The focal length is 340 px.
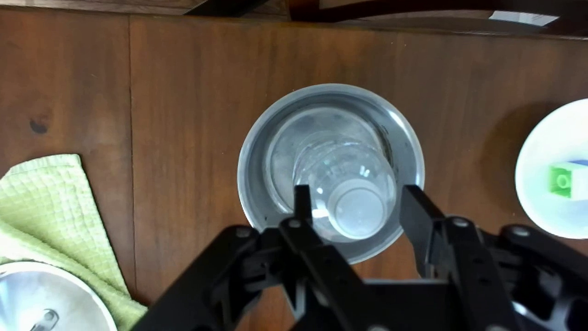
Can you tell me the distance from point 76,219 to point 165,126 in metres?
0.143

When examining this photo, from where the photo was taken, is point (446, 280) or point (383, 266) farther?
point (383, 266)

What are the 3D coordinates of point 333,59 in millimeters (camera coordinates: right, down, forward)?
(39, -111, 350)

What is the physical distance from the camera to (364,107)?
30.6 centimetres

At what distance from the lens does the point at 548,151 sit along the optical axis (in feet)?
1.162

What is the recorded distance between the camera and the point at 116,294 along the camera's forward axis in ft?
1.236

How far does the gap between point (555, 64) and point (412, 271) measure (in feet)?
0.873

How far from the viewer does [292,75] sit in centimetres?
35.2

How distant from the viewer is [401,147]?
304 millimetres

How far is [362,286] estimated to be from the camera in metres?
0.084

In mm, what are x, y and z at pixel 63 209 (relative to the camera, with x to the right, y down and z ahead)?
(-255, 46, 369)

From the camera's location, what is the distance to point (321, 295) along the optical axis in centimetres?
8.5

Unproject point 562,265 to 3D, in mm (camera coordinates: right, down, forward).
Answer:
(79, 29, 100)

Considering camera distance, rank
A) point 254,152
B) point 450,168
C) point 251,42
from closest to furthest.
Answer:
point 254,152 < point 251,42 < point 450,168

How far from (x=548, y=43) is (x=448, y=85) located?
4.25 inches

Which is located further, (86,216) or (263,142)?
(86,216)

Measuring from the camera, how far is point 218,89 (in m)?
0.354

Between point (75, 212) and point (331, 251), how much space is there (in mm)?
369

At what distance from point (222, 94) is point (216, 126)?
0.112 ft

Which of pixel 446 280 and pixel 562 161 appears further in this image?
pixel 562 161

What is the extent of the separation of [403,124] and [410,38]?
124mm

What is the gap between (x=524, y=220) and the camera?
38.0 centimetres

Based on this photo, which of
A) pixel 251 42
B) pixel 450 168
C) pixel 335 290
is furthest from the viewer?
pixel 450 168
